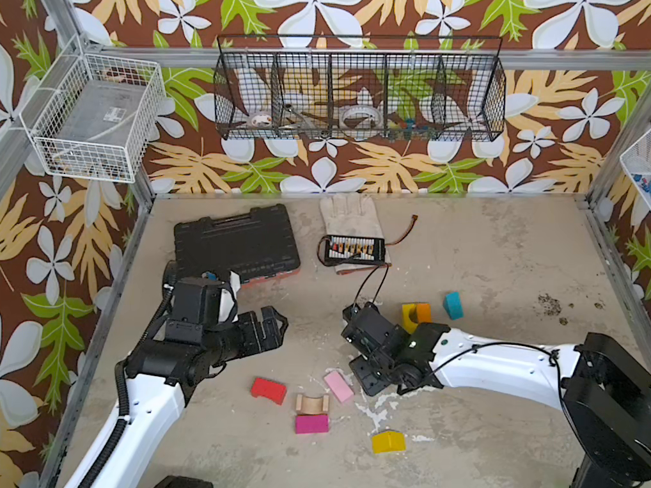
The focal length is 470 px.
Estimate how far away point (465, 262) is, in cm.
109.6
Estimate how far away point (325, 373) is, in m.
0.916
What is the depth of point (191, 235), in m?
1.077
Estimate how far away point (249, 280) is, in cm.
102.3
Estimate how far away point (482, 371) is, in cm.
56.0
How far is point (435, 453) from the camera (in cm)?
83.7
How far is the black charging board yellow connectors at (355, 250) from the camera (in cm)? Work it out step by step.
Edge pixels: (323, 250), (387, 250)
True size ≈ 14.7 cm
Apparent size = 387 − 323 = 64 px
Depth = focal length × true size / apparent size = 470 × 14.7 / 64 = 108.0 cm
